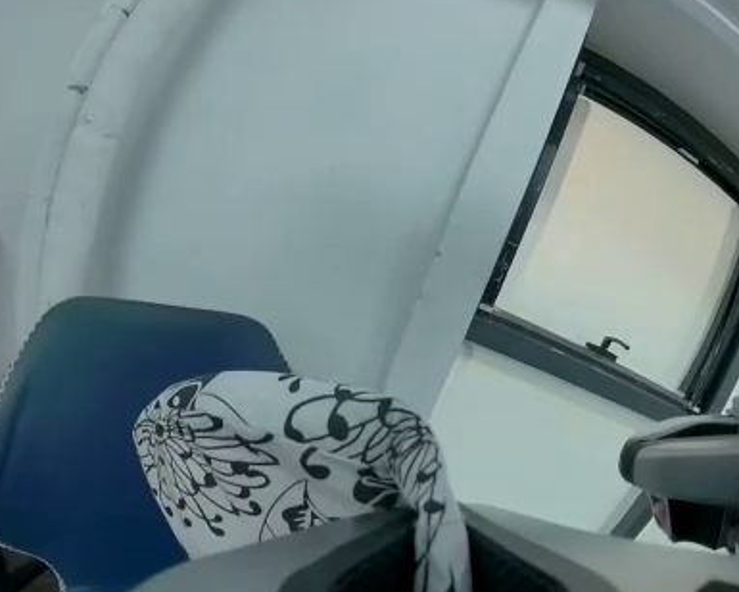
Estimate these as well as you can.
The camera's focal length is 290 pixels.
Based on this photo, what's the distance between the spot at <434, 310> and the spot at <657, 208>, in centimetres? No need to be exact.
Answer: about 54 centimetres
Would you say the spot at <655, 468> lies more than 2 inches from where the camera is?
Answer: yes
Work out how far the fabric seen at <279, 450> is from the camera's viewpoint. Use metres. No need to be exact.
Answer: about 0.11 metres
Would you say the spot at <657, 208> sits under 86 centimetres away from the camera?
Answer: yes
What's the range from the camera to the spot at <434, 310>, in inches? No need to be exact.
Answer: about 16 inches
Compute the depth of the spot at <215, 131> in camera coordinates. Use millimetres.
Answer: about 467 millimetres
